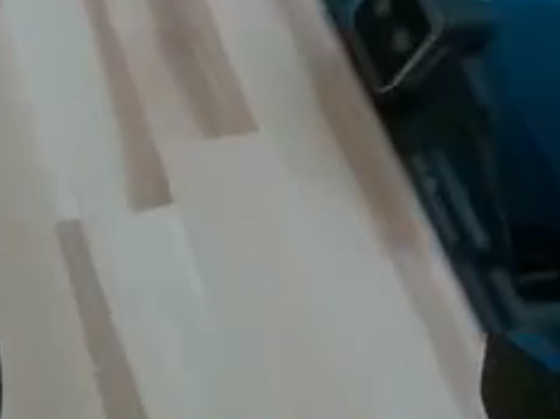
(1) What depth would a depth sensor at the camera report for pixel 494,382, in cm? Reply in plain English.
Solution: From the look of it, pixel 494,382 is 11.0 cm from the camera.
(2) Estimate the distance from the camera to pixel 418,3. (Unit: cm) Reply in plain English.
Solution: In this image, the depth of pixel 418,3 is roughly 29.6 cm.
(3) Estimate the distance from the camera to pixel 122,363. (Unit: cm) Reply in plain English.
Solution: In this image, the depth of pixel 122,363 is roughly 24.0 cm.
(4) Next: depth of pixel 63,3 minus depth of pixel 51,282. (Unit: cm) Reply in plain English.
Solution: The front-to-back separation from pixel 51,282 back to pixel 63,3 is 6.2 cm.
